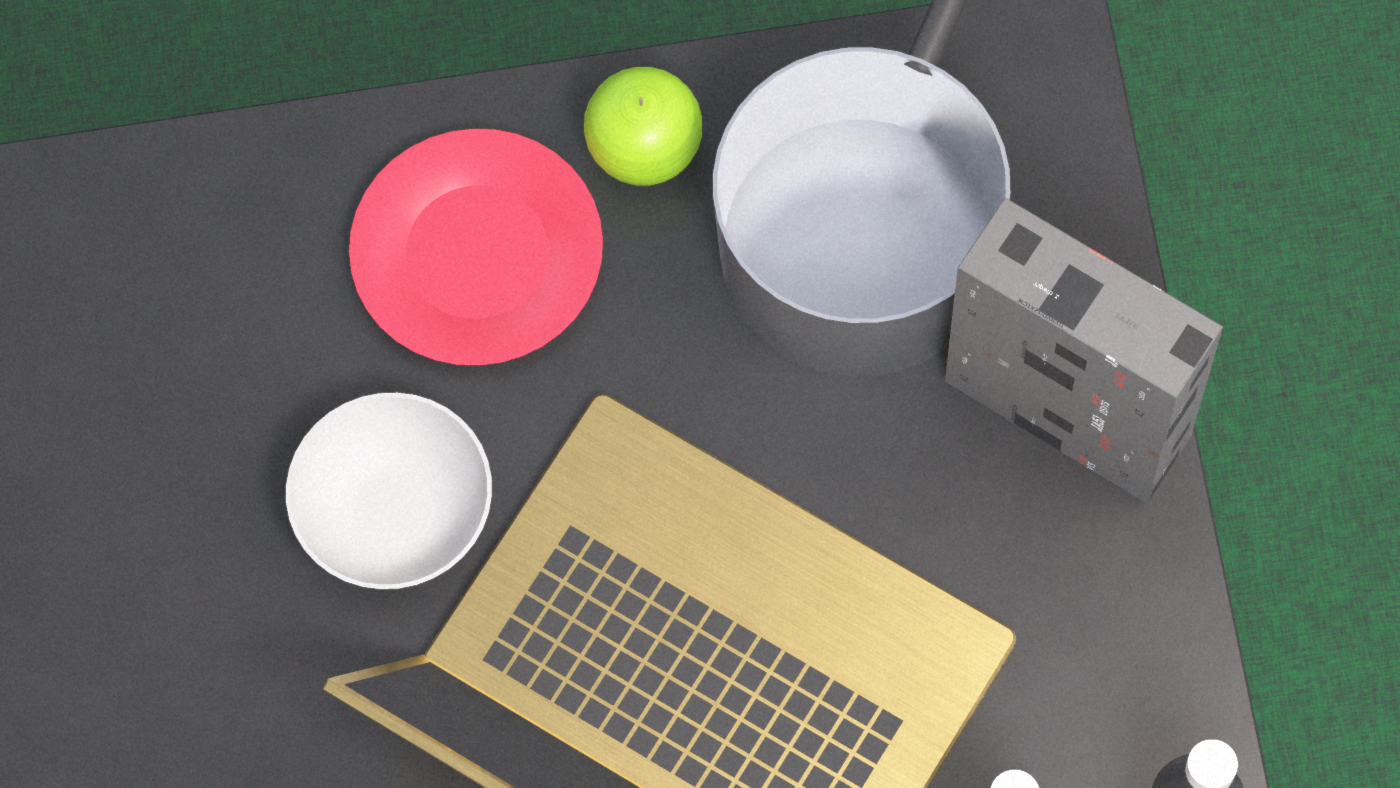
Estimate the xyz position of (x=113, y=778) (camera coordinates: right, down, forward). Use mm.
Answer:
(-393, 258, 2738)

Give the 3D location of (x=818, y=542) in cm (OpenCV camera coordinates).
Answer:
(8.0, 10.1, 277.0)

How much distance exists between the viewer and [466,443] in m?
2.77

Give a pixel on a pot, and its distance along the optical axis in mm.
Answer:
(857, 202), 2860 mm

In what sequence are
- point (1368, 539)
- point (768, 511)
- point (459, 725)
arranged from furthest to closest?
1. point (1368, 539)
2. point (768, 511)
3. point (459, 725)

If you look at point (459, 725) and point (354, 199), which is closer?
point (459, 725)

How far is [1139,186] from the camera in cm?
286.4

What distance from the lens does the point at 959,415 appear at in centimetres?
281.1

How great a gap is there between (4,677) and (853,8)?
130.1 cm

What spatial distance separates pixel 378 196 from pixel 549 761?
451 millimetres

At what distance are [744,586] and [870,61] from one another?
1.210 ft

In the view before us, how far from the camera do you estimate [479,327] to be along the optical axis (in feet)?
9.29

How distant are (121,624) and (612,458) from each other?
1.154 ft

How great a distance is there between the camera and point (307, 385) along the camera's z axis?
2.83 m

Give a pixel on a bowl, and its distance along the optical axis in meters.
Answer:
[388, 490], 2.797 meters

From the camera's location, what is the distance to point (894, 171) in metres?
2.87

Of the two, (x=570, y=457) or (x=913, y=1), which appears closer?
(x=570, y=457)

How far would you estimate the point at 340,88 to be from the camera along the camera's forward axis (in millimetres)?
3756

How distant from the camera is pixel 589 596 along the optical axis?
2.76 m
